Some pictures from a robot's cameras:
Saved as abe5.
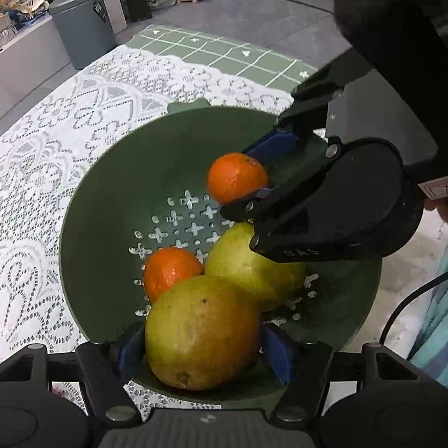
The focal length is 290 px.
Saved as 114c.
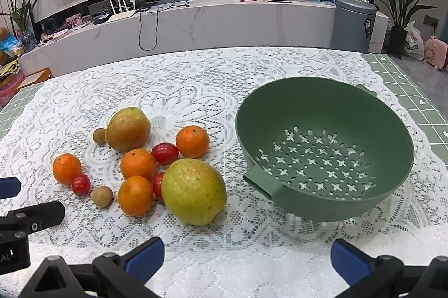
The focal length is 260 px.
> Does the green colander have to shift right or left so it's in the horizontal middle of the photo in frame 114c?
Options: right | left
left
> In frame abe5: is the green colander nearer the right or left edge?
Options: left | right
left
